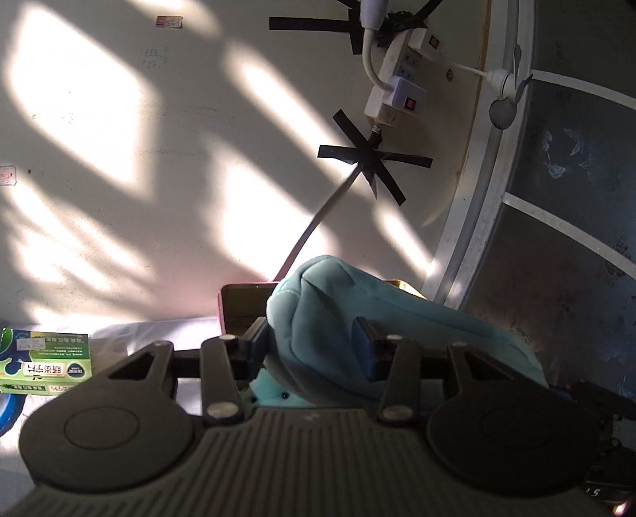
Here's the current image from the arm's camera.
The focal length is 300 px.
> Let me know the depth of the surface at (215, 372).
Looking through the camera, the surface at (215, 372) is about 0.077 metres away.
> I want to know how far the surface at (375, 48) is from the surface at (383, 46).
The actual distance between the surface at (375, 48) and the surface at (383, 46) is close to 0.016 metres.
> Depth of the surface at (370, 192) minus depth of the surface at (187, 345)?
Subtracting the depth of the surface at (187, 345) from that of the surface at (370, 192) gives 0.106 metres.
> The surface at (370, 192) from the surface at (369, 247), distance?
distance from the surface at (370, 192) to the surface at (369, 247) is roughly 0.099 metres
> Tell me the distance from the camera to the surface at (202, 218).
From where the picture was taken, the surface at (202, 218) is about 0.345 metres away.
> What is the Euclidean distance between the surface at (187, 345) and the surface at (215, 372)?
The straight-line distance between the surface at (187, 345) and the surface at (215, 372) is 0.302 metres.
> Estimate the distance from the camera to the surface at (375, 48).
Along the camera's viewing axis, the surface at (375, 48) is 0.329 metres out.
